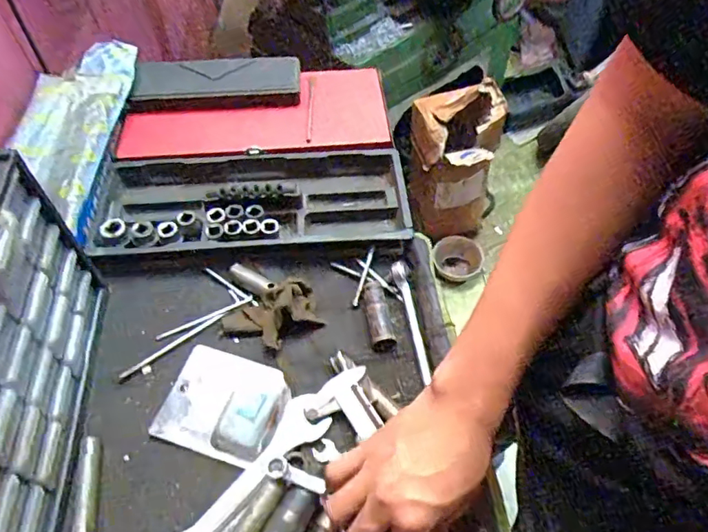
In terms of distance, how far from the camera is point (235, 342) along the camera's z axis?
57.3cm

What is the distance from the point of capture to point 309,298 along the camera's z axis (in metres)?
0.596

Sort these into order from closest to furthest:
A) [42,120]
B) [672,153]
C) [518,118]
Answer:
[672,153] → [42,120] → [518,118]

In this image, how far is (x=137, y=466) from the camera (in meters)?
0.499

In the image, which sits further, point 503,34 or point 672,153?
point 503,34

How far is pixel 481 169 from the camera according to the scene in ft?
4.560

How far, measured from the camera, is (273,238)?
0.621 metres

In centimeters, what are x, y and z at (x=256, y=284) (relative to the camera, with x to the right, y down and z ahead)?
(-11.2, 2.1, 60.6)

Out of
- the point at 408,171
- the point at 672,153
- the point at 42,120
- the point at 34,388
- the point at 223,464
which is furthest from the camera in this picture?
the point at 408,171

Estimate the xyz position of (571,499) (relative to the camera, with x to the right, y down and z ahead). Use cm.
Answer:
(15.1, 16.2, 36.5)

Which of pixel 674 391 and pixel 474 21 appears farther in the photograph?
pixel 474 21

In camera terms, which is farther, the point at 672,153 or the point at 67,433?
the point at 67,433

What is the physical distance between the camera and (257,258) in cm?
62.0

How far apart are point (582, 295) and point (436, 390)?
12.6cm

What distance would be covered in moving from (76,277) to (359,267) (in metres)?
0.310

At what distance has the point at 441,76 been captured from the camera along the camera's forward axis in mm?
1459

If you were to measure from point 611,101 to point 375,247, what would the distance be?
330mm

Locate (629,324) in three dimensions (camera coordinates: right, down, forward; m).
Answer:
(0.164, 0.035, 0.313)

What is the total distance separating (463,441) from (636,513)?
113mm

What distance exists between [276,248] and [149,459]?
0.257 metres

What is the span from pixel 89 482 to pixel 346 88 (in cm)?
58.4

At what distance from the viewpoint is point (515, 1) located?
4.204 ft

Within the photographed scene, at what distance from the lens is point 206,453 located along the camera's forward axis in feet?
1.657
